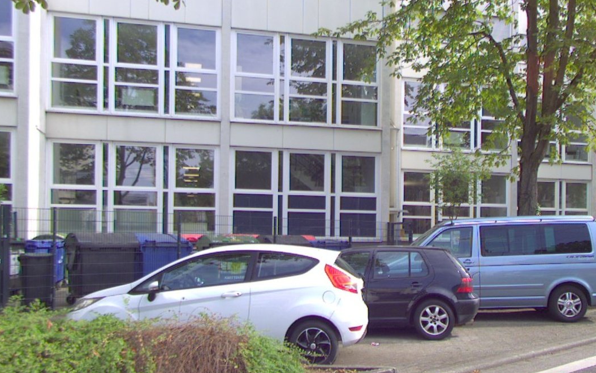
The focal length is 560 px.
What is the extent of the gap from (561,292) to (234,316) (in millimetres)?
6749

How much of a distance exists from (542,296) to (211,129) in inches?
451

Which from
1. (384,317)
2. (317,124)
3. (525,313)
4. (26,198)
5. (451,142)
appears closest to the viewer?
(384,317)

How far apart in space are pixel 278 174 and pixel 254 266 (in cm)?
1635

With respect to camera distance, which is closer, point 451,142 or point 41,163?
point 41,163

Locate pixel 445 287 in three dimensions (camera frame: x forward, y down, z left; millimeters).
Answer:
(8488, 1503, -2272)

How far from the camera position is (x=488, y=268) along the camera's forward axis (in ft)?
34.2

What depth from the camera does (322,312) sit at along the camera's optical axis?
6.46 meters

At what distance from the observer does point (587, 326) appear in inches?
361

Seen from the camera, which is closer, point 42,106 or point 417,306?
point 417,306

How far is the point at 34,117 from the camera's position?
1623cm

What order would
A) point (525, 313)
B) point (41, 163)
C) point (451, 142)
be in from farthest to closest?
point (451, 142) > point (41, 163) > point (525, 313)

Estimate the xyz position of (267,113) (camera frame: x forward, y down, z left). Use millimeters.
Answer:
(20967, -2555, 1094)

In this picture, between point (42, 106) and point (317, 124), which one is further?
point (317, 124)

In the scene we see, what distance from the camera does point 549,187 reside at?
3059cm

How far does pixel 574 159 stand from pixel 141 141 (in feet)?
66.9

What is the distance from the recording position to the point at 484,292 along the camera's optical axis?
10.4m

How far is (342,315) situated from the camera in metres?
6.46

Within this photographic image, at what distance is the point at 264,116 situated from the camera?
2077 centimetres

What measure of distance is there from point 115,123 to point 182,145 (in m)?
2.08

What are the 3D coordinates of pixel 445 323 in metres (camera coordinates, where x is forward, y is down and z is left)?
(8.37, 2.01, -2.25)

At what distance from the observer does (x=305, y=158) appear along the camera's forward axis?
2331 cm

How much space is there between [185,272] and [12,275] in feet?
13.3
